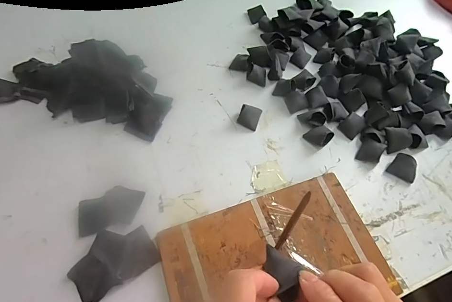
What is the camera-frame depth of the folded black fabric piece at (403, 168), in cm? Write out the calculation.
Opposite edges: (387, 165), (414, 179)
Real size across the line of sight ≈ 4.8 cm
Size in the image = sqrt((414 - 387)^2 + (179 - 165)^2) = 30 px
Focal length ≈ 280 px
Distance from the camera = focal length * real size / size in the image = 280 * 4.8 / 30 = 44.8 cm
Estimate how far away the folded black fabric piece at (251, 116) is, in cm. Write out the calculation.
Opposite edges: (253, 106), (245, 127)
Real size across the line of sight ≈ 4.0 cm
Size in the image = sqrt((253 - 245)^2 + (127 - 106)^2) = 22 px
Distance from the camera = focal length * real size / size in the image = 280 * 4.0 / 22 = 50.9 cm
